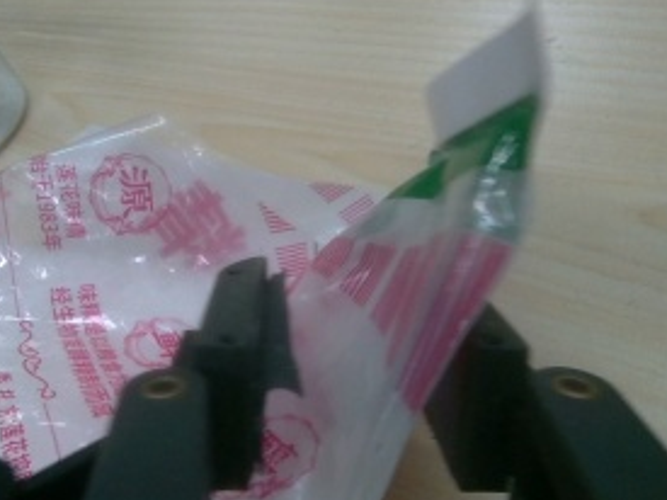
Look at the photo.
the bag located at x=76, y=290 camera depth = 15 cm
point x=445, y=379 distance from lens = 8 cm
point x=573, y=207 camera depth = 16 cm
point x=622, y=299 z distance from camera = 14 cm
